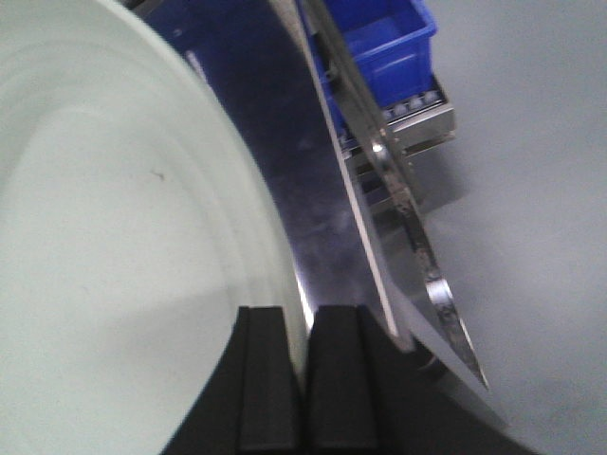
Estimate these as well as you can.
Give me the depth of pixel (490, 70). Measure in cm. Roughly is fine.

Pixel (490, 70) sits about 134cm away.

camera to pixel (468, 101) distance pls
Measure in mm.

Close to 1329mm.

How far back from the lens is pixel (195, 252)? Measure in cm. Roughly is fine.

Close to 15cm.

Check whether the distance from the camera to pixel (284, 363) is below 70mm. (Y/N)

N

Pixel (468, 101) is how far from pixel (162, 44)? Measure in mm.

Best guess: 1339mm.

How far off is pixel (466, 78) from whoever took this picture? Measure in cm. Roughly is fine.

Estimated at 136cm.

